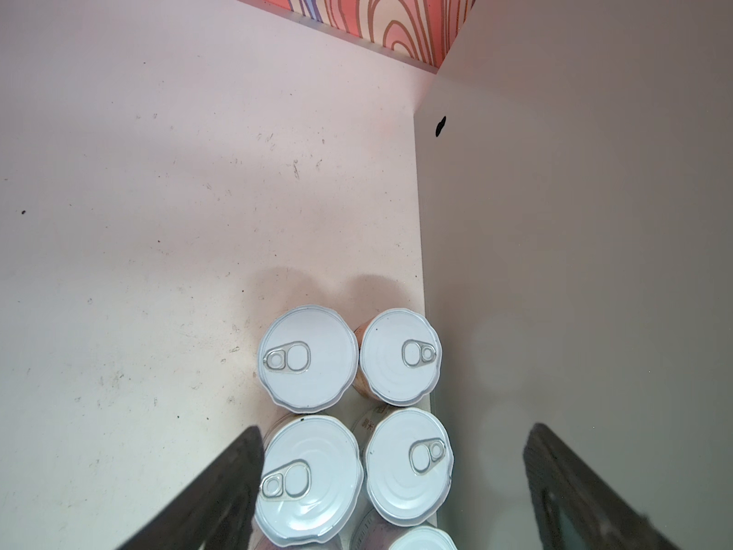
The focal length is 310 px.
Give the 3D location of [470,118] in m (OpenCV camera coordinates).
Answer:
(0.099, -0.139, 0.280)

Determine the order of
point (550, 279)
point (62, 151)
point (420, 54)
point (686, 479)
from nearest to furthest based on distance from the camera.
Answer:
point (686, 479), point (550, 279), point (62, 151), point (420, 54)

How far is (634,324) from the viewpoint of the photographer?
0.134 meters

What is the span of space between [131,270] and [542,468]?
1.054 ft

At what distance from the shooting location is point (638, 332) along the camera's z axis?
132mm

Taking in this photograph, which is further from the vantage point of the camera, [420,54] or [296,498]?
[420,54]

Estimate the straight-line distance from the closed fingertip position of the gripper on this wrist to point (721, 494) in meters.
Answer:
0.125

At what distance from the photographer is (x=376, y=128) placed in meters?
0.395

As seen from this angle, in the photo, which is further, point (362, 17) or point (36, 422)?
point (362, 17)

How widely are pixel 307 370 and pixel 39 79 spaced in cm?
34.8

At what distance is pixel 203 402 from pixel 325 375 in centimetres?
11.0

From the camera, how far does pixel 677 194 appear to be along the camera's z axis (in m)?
0.122

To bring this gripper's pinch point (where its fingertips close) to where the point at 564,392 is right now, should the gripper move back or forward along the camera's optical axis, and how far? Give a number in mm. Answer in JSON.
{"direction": "forward", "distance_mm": 71}

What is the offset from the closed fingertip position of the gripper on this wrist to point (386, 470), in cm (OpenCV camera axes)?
(0.8, 8.7, 13.8)

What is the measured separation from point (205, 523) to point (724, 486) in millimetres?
169

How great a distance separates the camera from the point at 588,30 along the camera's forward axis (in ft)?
0.551

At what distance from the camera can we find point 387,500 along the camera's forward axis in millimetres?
227

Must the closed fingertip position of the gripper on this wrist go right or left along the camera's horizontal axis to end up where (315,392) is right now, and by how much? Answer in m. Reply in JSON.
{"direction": "left", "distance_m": 0.044}

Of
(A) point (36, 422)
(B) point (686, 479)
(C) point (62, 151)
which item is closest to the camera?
(B) point (686, 479)

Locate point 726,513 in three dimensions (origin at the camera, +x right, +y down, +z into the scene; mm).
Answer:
(130, 80, 101)

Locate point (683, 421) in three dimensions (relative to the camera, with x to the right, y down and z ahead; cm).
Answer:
(12.9, 5.6, 11.4)

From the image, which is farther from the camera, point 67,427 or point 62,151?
point 62,151

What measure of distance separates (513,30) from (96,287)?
0.387 m

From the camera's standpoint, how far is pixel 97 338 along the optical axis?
26.1 centimetres

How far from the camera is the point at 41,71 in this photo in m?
0.306

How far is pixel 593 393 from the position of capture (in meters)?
0.150

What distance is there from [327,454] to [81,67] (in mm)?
402
